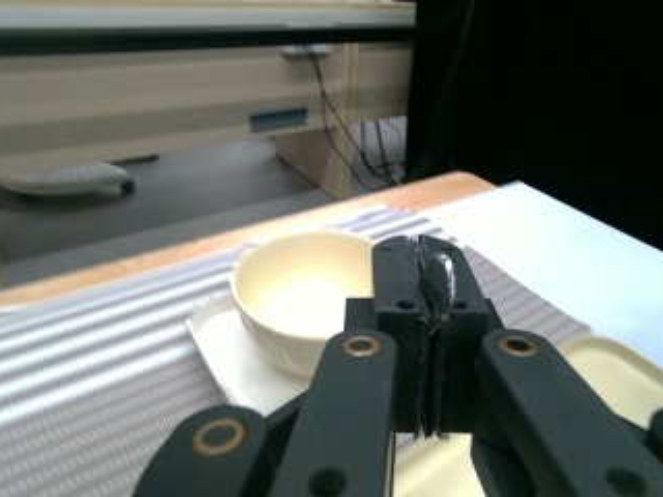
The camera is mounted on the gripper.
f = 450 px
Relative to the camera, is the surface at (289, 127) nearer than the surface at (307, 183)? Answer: yes
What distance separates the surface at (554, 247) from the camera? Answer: 48 centimetres
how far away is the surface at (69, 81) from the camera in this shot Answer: 116 centimetres
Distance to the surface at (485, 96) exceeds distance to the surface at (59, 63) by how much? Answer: 30 centimetres
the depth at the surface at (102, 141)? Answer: 128 centimetres
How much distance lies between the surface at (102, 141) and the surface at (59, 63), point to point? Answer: 22 centimetres
